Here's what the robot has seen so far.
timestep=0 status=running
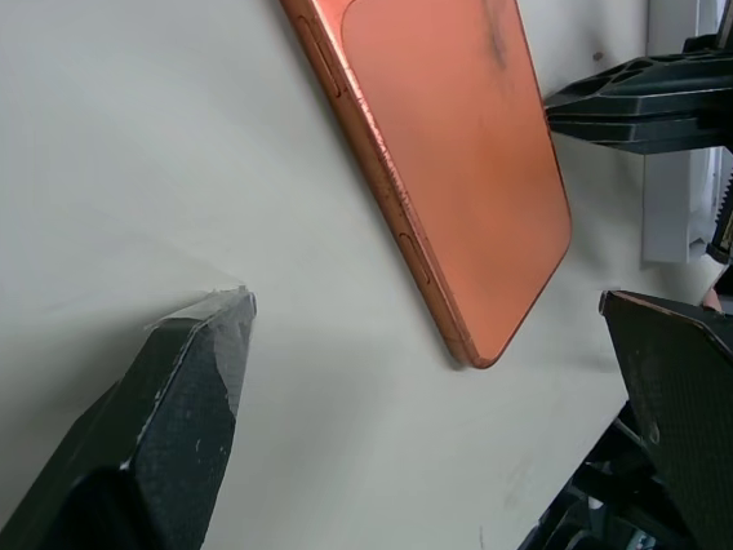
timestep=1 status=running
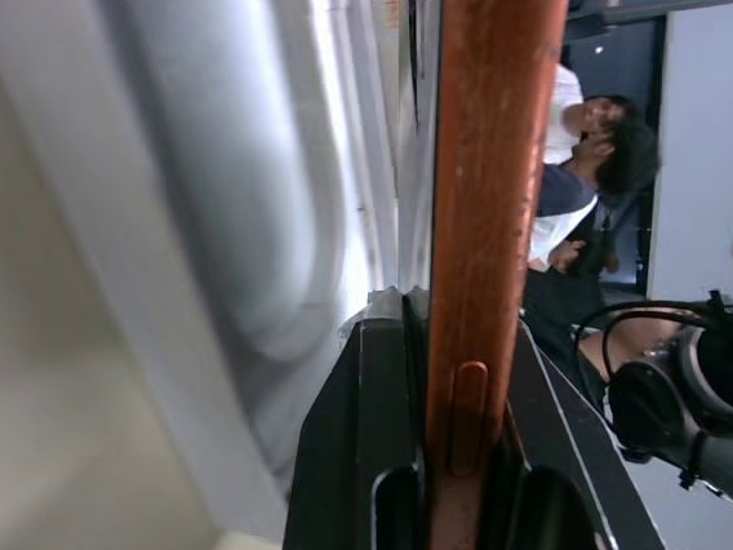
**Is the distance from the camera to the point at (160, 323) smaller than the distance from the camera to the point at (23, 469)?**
No

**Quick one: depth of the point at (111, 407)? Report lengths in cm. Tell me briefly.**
That's 10.4 cm.

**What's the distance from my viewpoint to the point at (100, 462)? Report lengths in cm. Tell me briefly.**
It's about 10.3 cm away.

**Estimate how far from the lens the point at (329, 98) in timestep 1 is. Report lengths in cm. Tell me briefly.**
The camera is 17.1 cm from the point at (329, 98) in timestep 1.

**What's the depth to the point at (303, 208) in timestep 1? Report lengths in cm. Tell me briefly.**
The point at (303, 208) in timestep 1 sits about 16.5 cm away.

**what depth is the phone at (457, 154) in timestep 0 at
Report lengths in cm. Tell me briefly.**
That's 13.3 cm.

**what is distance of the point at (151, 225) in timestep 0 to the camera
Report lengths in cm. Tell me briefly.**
Depth: 9.2 cm.

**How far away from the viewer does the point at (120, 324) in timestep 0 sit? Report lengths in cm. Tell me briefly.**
9.1 cm from the camera.

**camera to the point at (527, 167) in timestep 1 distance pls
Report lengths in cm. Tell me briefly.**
About 5.4 cm.

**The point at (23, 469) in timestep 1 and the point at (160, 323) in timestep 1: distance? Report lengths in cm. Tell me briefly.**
Approximately 3.6 cm.

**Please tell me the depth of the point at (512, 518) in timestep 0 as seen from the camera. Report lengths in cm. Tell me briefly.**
Estimated at 19.7 cm.

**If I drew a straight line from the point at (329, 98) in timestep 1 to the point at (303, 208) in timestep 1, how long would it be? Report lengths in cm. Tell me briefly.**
3.9 cm

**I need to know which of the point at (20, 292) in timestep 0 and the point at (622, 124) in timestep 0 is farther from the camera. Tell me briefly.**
The point at (622, 124) in timestep 0 is the more distant one.

